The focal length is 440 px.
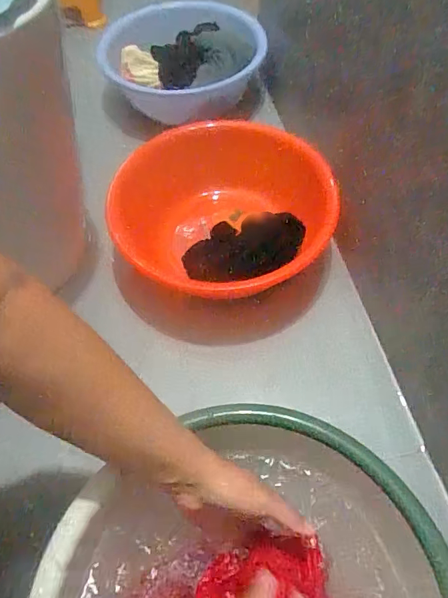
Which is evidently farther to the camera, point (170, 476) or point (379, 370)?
point (379, 370)

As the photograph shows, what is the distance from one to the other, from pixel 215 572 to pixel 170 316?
1.270ft

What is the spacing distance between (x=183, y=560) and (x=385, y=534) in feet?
0.681

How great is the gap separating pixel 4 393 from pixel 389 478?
0.354 m

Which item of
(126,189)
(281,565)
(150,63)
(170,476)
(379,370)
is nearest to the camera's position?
(170,476)

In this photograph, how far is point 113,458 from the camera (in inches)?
14.85

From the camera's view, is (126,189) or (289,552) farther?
(126,189)

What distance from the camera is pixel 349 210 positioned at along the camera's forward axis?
2.035ft

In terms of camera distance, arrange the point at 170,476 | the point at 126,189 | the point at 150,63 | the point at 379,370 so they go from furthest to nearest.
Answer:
the point at 150,63
the point at 126,189
the point at 379,370
the point at 170,476

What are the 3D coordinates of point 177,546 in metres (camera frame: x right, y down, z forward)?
(-0.047, 0.246, 0.440)

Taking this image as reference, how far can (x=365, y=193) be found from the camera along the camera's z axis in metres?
0.597

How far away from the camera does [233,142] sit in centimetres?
75.4

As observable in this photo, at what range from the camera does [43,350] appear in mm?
328

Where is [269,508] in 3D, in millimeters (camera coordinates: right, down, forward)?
(40, 185, 391)

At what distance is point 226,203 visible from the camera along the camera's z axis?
2.692 ft

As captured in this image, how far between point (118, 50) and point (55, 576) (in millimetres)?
902

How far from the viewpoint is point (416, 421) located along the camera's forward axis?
1.956ft

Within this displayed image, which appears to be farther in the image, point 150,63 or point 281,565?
point 150,63

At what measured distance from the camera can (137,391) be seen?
37.1 cm

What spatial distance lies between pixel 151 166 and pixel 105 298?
0.262 metres

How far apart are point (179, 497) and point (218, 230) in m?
0.408

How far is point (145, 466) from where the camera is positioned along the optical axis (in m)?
0.378

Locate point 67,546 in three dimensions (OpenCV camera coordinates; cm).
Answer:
(-14.2, 22.4, 40.0)
